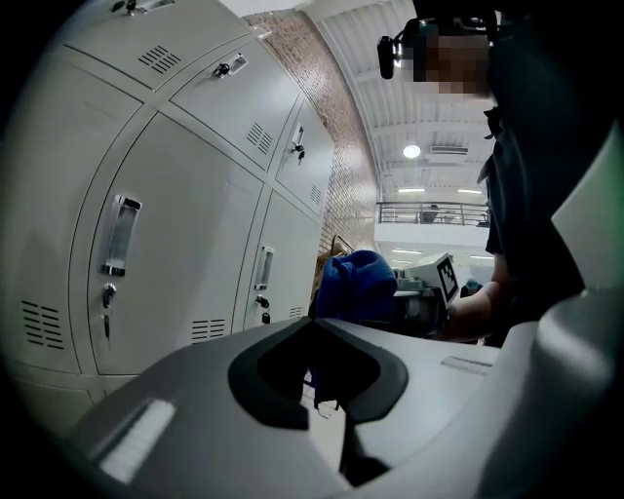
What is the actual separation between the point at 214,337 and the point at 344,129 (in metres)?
3.002

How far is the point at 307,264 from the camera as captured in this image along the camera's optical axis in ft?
1.707

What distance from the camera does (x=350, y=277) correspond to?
0.399ft

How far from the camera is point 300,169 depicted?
0.453 m

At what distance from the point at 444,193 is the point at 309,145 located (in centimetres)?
611.3

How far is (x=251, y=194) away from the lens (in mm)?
302

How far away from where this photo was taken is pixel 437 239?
3.766 meters

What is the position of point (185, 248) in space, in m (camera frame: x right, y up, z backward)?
(-0.206, 0.000, -0.197)

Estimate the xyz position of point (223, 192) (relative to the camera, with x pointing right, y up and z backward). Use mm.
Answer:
(-169, 107, -247)

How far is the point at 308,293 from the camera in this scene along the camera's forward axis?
21.29 inches

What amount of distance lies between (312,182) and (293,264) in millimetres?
310

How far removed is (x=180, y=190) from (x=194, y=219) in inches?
2.10

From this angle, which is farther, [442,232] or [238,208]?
[442,232]

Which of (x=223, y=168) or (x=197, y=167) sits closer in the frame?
(x=197, y=167)

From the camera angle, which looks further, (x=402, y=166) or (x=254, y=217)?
(x=402, y=166)

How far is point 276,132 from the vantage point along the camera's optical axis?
34.2cm

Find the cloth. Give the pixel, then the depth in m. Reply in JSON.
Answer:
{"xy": [356, 287], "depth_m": 0.118}

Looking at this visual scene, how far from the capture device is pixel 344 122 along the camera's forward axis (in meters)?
2.106
